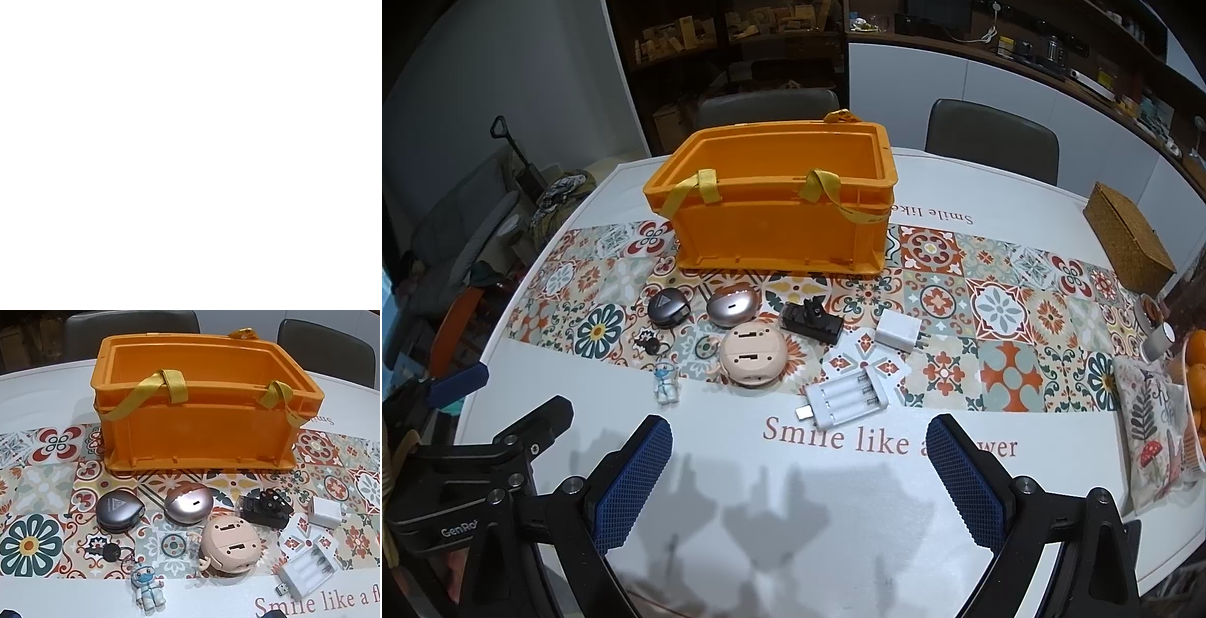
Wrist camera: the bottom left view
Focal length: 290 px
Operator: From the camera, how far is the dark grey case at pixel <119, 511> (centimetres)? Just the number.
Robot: 32.9
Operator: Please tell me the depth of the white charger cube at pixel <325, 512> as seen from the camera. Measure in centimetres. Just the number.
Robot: 36.6
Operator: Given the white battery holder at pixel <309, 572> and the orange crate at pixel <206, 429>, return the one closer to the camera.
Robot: white battery holder
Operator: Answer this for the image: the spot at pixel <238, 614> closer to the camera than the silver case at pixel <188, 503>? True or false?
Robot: True.
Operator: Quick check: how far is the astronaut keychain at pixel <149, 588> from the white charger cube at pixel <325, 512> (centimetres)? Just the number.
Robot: 25.9
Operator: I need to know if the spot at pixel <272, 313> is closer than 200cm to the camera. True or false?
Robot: True.
